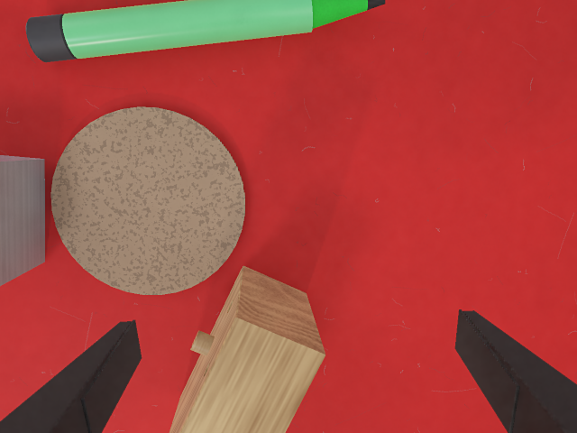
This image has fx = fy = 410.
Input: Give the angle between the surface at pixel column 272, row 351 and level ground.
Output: 0°
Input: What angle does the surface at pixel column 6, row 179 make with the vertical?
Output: 0°
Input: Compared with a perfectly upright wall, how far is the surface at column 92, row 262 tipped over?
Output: 90°
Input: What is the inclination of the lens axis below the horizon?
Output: 79°
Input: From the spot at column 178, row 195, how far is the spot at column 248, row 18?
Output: 8.1 cm
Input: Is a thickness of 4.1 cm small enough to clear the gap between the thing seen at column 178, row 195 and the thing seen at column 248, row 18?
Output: no
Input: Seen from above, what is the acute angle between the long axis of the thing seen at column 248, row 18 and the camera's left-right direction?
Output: 7°
